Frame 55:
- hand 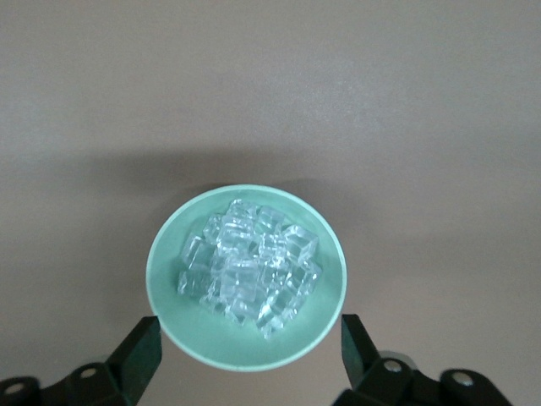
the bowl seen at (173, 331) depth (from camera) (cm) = 22.9
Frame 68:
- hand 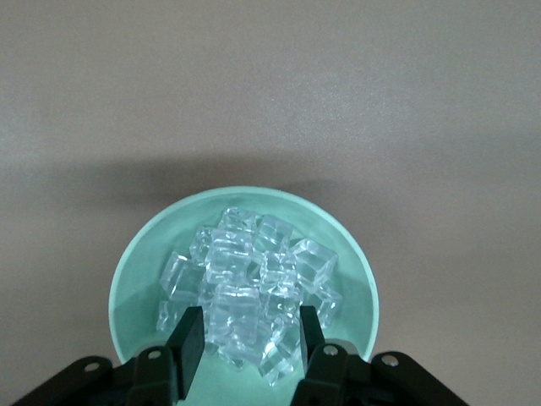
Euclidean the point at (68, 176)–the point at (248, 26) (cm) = 14.3
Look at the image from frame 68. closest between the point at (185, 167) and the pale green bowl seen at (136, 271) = pale green bowl seen at (136, 271)
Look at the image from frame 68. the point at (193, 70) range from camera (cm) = 19.2
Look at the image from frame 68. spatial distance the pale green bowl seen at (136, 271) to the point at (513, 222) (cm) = 23.4
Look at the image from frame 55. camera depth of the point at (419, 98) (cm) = 24.9
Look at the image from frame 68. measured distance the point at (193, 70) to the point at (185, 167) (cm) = 5.7
